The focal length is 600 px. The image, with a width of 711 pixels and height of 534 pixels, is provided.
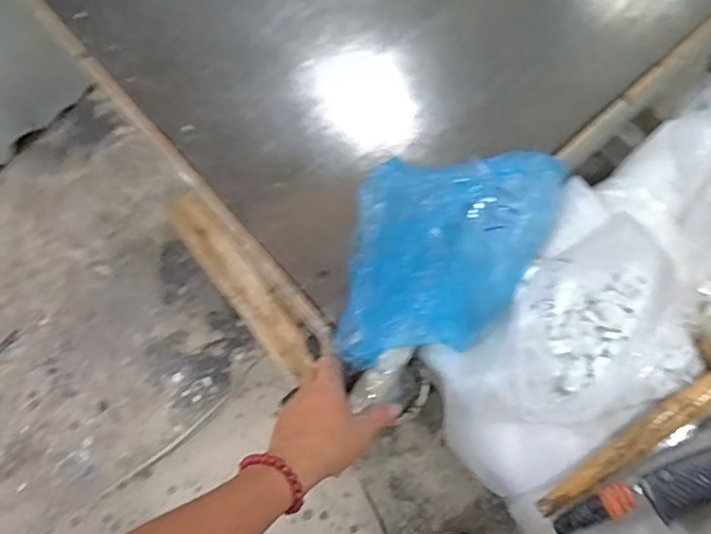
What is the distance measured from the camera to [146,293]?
1.436 m

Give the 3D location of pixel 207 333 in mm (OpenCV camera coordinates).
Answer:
(-313, 152, 1382)

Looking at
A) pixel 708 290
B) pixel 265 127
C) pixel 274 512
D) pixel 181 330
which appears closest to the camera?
pixel 274 512

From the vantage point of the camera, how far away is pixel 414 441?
1244mm

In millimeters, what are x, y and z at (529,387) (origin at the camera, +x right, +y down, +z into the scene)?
(159, 110, 521)

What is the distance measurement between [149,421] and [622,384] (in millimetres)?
1099

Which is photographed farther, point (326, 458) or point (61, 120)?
point (61, 120)

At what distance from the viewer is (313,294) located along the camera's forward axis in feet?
2.039

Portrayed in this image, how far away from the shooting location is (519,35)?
2.247ft

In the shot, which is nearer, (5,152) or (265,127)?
(265,127)

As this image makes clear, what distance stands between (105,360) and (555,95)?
3.661 feet

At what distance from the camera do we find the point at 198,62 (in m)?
0.721

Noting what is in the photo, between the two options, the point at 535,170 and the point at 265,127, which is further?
the point at 265,127

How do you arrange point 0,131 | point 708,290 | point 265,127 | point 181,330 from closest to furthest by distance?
point 708,290, point 265,127, point 181,330, point 0,131

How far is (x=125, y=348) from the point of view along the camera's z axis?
139.7 centimetres

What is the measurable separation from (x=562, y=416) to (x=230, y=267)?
0.650 metres

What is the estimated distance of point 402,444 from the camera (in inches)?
49.10

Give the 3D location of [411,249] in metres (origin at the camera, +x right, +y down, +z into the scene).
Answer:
(0.054, -0.015, 0.554)

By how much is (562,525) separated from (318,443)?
23.0 cm

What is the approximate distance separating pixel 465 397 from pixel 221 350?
34.09 inches

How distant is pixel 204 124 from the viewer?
700 millimetres

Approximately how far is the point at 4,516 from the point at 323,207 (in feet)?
3.613

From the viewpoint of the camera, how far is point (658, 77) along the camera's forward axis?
2.121ft
